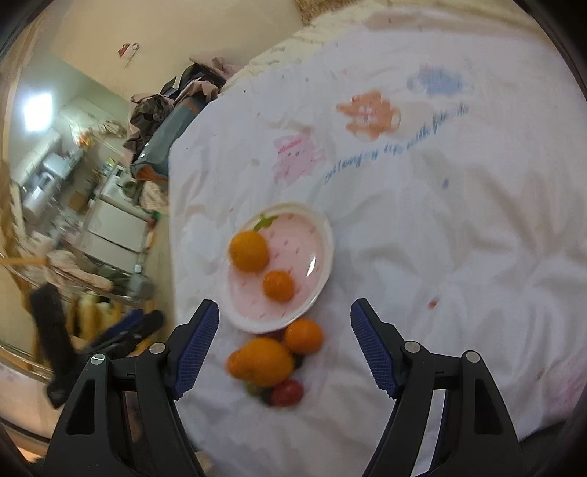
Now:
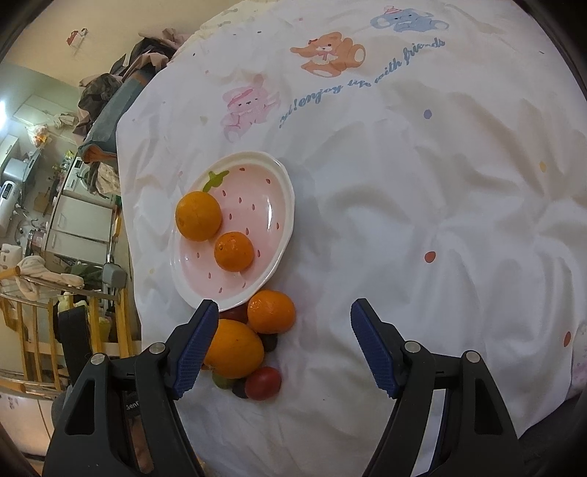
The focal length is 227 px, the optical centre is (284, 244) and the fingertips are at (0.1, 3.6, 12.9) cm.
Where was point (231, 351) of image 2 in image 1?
[265, 364]
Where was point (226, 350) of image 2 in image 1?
[259, 363]
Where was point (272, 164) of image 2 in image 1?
[316, 217]
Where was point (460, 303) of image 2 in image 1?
[452, 341]
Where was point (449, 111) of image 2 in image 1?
[465, 180]
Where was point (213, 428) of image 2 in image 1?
[233, 430]
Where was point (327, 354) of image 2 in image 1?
[345, 373]
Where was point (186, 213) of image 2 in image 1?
[239, 248]
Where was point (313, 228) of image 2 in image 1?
[345, 274]
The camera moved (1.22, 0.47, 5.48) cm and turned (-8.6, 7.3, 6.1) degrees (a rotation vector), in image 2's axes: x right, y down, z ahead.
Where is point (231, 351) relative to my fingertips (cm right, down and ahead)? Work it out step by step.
In image 1: (265, 364)
Lens distortion: too large to triangulate
Estimated depth ≈ 17.4 cm
Right of the camera ≈ -4.5 cm
Down from the camera ≈ 9.1 cm
From the fingertips = (right, down, depth) - fingertips = (-4.5, 9.1, 17.4) - (0.1, 3.6, 12.9) = (-4.6, 5.5, 4.5) cm
Between the fingers? no
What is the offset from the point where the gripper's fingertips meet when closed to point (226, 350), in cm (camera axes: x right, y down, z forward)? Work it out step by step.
In image 1: (259, 363)
Lens distortion: too large to triangulate
Estimated depth ≈ 17.4 cm
Right of the camera ≈ -5.0 cm
Down from the camera ≈ 9.1 cm
From the fingertips = (right, down, depth) - fingertips = (-5.0, 9.1, 17.4) - (0.1, 3.6, 12.9) = (-5.1, 5.5, 4.5) cm
Between the fingers? no
